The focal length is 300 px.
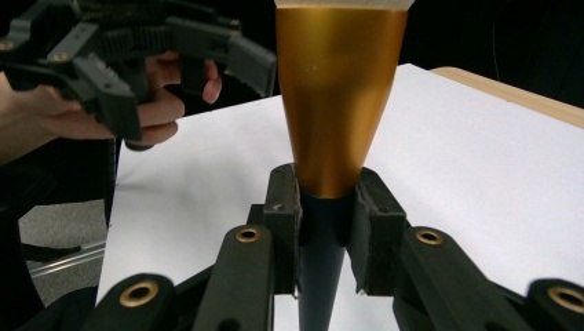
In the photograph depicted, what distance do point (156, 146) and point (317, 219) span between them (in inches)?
14.45

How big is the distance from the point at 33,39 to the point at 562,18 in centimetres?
142.5

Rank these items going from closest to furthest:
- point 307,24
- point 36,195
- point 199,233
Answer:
1. point 307,24
2. point 199,233
3. point 36,195

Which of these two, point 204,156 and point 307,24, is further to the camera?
point 204,156

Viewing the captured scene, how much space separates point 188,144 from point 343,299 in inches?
11.17

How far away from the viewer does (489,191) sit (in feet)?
0.887

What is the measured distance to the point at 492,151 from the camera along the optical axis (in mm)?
318

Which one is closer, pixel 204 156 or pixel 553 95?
pixel 204 156

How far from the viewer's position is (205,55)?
19.4 centimetres

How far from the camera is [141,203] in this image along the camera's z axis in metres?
0.307

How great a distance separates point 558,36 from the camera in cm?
104.0

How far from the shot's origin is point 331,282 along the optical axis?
95mm

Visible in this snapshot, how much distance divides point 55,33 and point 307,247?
0.580 feet

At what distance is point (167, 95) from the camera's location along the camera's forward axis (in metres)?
0.225

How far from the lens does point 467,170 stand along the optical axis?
29.7 cm

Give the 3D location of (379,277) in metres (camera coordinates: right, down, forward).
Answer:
(0.022, 0.028, 0.074)

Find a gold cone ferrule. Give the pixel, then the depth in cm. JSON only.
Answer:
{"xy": [340, 90], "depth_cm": 6.1}

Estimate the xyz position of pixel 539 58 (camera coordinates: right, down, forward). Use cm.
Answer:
(92.5, -39.8, 111.0)
